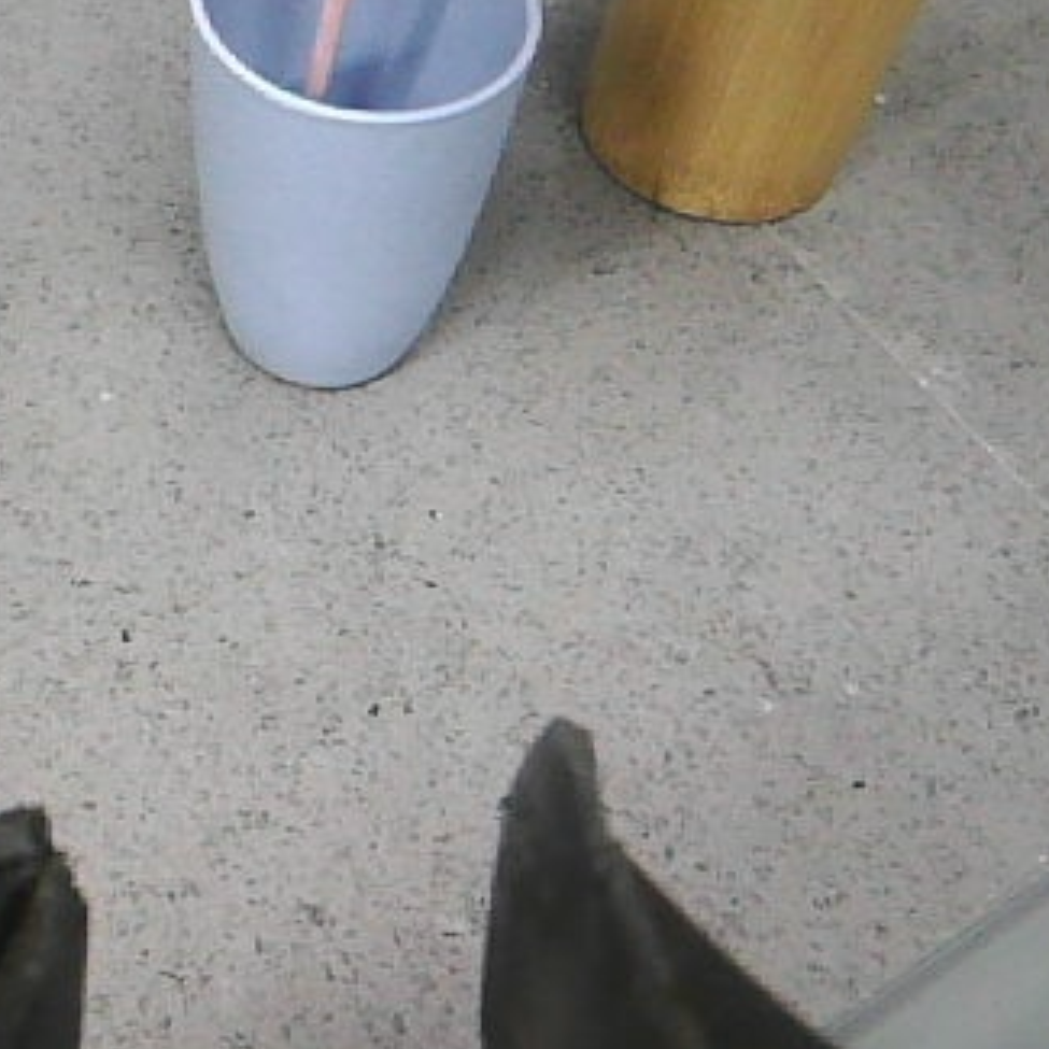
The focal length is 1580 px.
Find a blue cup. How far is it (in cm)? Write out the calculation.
Location: (340, 201)
Edges: (195, 138), (505, 138)
Size in pixels = 505 - 195 = 310 px
True size ≈ 7.0 cm
Distance = focal length * true size / size in pixels = 1580 * 7.0 / 310 = 35.7 cm
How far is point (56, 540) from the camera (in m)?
0.392
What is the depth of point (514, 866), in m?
0.126
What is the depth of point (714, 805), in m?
0.369
